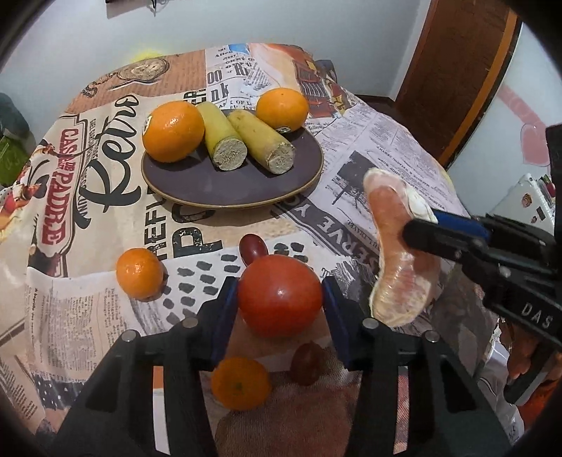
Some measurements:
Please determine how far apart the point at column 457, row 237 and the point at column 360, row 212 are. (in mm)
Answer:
Roughly 120 millimeters.
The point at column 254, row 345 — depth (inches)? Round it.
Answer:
Looks like 5 inches.
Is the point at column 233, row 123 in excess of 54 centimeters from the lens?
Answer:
no
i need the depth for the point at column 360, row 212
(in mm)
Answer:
Roughly 204 millimeters.
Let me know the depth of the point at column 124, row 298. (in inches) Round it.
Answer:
Depth: 5 inches.
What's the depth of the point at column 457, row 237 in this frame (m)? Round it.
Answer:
Roughly 0.09 meters from the viewpoint.
